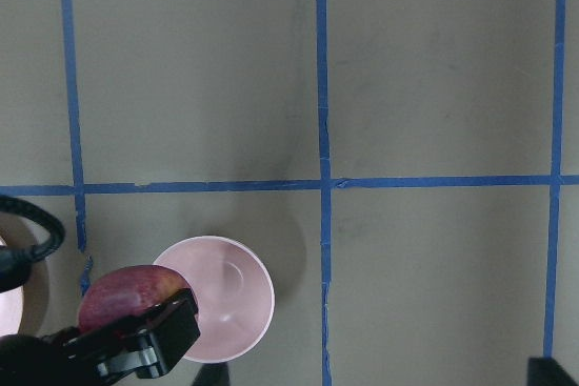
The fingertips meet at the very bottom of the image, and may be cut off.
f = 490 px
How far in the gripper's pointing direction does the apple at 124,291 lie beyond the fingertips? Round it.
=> 14 cm
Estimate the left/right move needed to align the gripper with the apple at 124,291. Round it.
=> left: 15 cm
